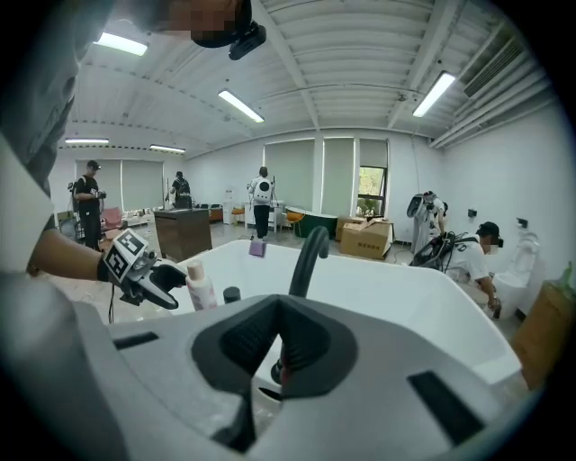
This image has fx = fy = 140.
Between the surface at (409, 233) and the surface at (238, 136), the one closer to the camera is the surface at (409, 233).
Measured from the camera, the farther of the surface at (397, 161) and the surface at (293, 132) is the surface at (293, 132).
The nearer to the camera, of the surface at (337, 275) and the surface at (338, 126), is the surface at (337, 275).
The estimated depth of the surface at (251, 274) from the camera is 0.89 m.
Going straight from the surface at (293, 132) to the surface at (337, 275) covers 3.80 m.
